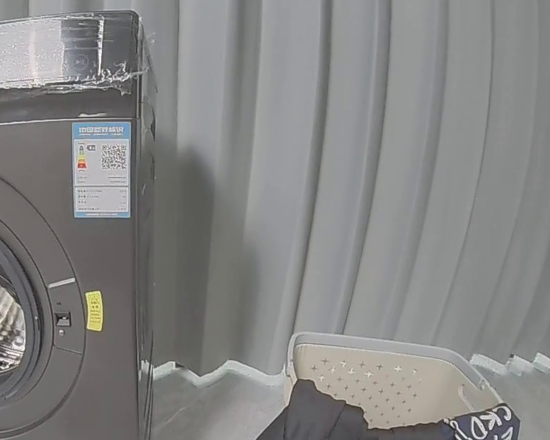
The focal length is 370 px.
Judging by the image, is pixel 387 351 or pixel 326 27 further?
pixel 326 27

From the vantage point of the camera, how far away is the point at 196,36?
0.950 m

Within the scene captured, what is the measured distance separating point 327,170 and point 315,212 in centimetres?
13.2

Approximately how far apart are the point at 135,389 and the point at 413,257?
103.6cm

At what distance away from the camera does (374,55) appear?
1.044m

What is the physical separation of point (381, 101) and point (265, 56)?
13.99 inches

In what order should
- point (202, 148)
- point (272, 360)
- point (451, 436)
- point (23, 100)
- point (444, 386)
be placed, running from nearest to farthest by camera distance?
1. point (23, 100)
2. point (451, 436)
3. point (444, 386)
4. point (202, 148)
5. point (272, 360)

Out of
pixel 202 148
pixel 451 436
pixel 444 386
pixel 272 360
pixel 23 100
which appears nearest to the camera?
pixel 23 100

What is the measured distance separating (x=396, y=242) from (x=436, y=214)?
18.6 cm

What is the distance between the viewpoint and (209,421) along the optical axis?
0.893 meters

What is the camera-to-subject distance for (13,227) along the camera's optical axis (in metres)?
0.385

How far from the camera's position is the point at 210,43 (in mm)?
939

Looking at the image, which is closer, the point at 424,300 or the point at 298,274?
the point at 298,274

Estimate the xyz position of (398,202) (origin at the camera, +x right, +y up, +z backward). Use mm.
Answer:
(387, 62, -1190)

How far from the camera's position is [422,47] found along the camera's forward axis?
1.110 meters

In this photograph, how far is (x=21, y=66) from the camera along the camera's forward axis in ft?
1.141

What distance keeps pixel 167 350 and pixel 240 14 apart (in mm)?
990

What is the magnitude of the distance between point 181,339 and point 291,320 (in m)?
0.358

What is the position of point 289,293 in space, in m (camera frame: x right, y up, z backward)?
(0.046, -0.221, -1.114)

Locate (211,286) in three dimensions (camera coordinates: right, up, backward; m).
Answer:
(-0.179, -0.186, -1.029)

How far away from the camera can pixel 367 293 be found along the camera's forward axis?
124.6cm

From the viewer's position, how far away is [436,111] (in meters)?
1.160

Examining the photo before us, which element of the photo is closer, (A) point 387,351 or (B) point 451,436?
(B) point 451,436
